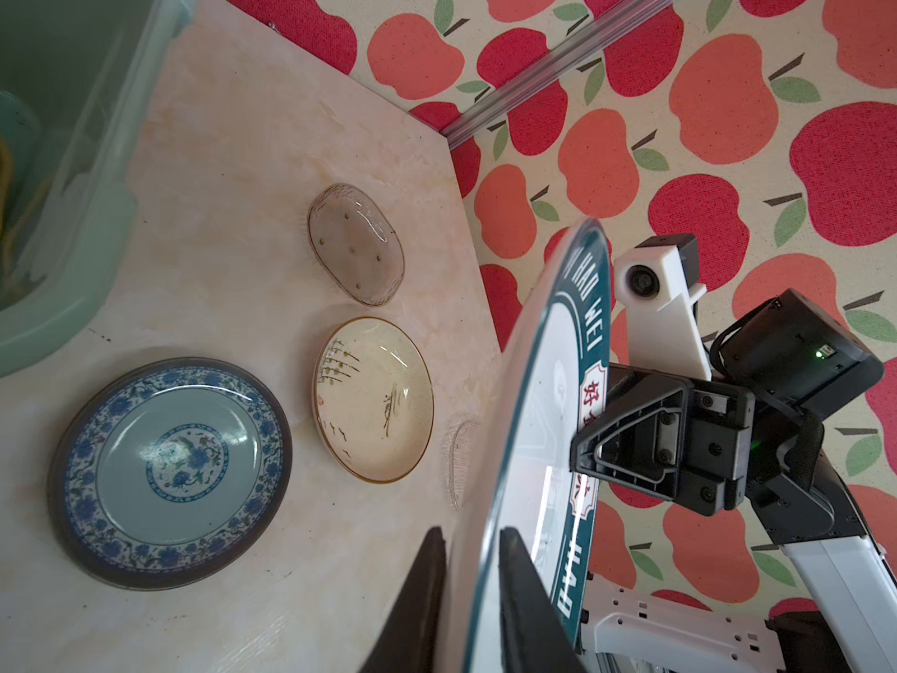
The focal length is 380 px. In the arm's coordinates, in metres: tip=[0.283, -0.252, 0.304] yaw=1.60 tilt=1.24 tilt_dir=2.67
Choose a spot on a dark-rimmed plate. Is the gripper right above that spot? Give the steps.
Dark-rimmed plate: at (169, 473)
Going straight down, the gripper lands at: (106, 557)
Error right in the picture ≈ 0.019 m
Error up in the picture ≈ 0.050 m
Picture right, in the arm's axes = (cos(yaw), sin(yaw)) = (cos(1.60), sin(1.60)) = (-0.029, 1.000)
Picture up, in the arm's axes = (-sin(yaw), cos(yaw)) = (-1.000, -0.029)
Move = error right × picture right + error up × picture up = 0.019 × (-0.029, 1.000) + 0.050 × (-1.000, -0.029) = (-0.051, 0.018) m
Target = tip + move = (0.283, -0.252) + (-0.051, 0.018) = (0.232, -0.234) m
Distance to move = √((-0.051)² + 0.018²) = 0.054 m
Lined up (within 0.02 m)? 0.054 ≥ 0.02, so no
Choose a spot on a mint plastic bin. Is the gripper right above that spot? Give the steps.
Mint plastic bin: at (61, 64)
Going straight down, the gripper lands at: (106, 557)
Error right in the picture ≈ -0.131 m
Error up in the picture ≈ 0.253 m
Picture right, in the arm's axes = (cos(yaw), sin(yaw)) = (cos(1.60), sin(1.60)) = (-0.029, 1.000)
Picture up, in the arm's axes = (-sin(yaw), cos(yaw)) = (-1.000, -0.029)
Move = error right × picture right + error up × picture up = -0.131 × (-0.029, 1.000) + 0.253 × (-1.000, -0.029) = (-0.249, -0.138) m
Target = tip + move = (0.283, -0.252) + (-0.249, -0.138) = (0.034, -0.390) m
Distance to move = √((-0.249)² + (-0.138)²) = 0.285 m
Lined up (within 0.02 m)? 0.285 ≥ 0.02, so no
